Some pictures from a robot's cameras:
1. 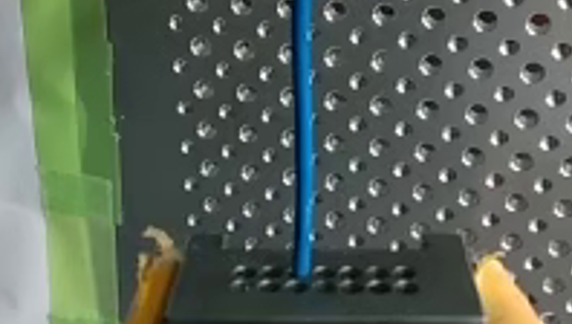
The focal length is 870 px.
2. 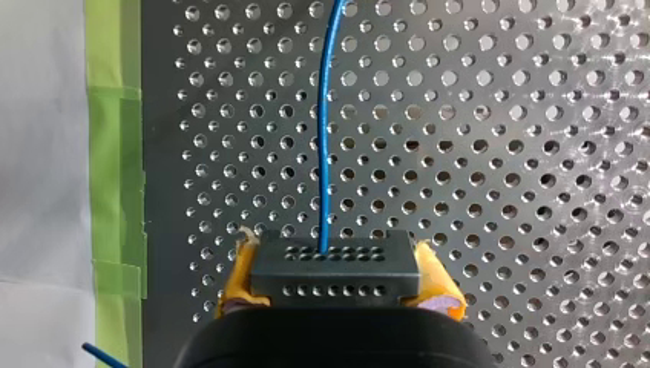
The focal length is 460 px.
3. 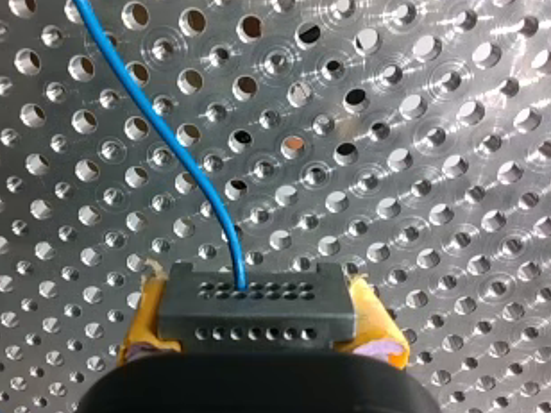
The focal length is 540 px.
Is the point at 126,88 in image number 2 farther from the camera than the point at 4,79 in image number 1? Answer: Nope
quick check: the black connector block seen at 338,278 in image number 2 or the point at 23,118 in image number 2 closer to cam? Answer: The black connector block seen at 338,278 in image number 2
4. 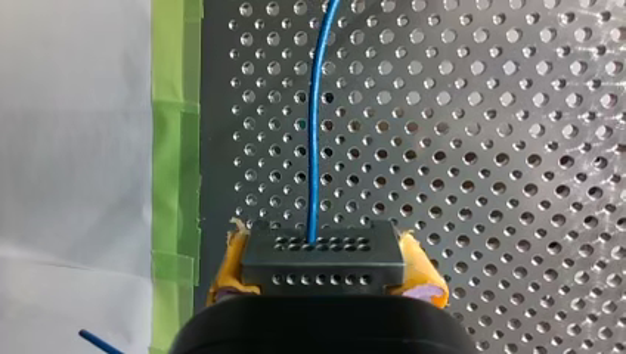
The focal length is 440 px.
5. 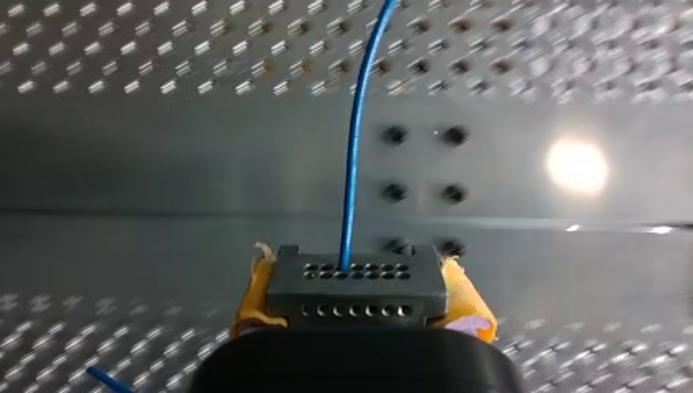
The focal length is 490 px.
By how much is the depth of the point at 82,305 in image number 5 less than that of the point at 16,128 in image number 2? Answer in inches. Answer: 2.2 inches
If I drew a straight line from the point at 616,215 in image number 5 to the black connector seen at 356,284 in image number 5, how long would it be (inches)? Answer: About 7.6 inches
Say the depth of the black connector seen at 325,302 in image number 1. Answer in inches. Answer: About 4.4 inches
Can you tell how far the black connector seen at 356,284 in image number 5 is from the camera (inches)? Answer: About 4.4 inches
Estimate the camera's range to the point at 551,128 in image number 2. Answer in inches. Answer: About 10.7 inches
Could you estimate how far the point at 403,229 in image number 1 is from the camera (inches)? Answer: About 15.6 inches
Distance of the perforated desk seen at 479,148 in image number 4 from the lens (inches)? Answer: About 12.0 inches
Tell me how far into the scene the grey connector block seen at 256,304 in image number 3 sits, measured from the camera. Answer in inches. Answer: About 4.5 inches
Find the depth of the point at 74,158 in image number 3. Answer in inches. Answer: About 8.3 inches
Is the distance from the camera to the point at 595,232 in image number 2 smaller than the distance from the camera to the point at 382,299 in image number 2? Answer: Nope
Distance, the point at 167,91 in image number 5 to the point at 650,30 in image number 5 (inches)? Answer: About 9.6 inches
